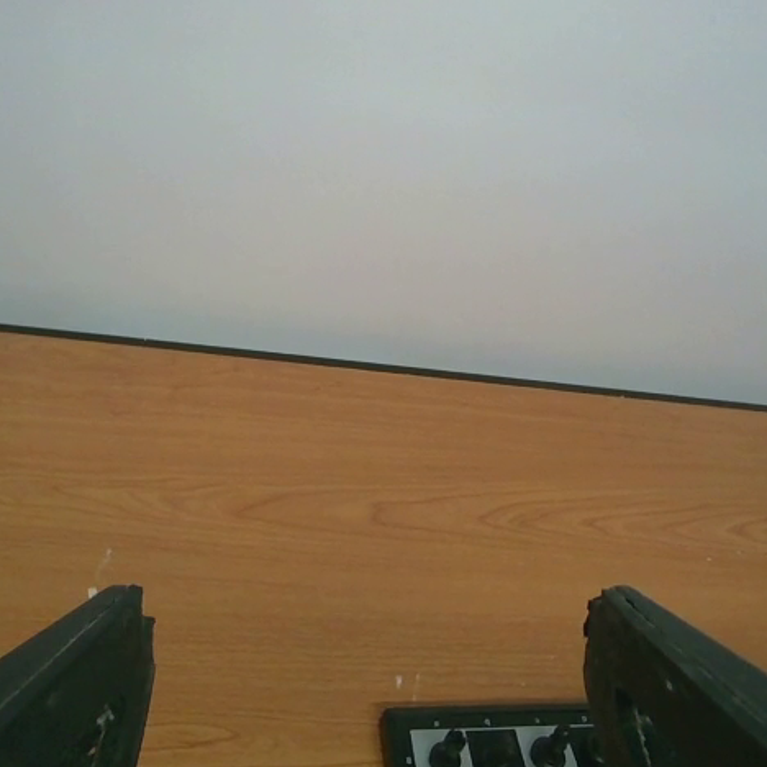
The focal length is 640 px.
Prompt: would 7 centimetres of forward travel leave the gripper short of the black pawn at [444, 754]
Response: Yes.

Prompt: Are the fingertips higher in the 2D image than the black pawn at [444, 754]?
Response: Yes.

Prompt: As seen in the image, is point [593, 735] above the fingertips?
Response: No.

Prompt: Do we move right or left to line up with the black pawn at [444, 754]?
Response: Looks like right.

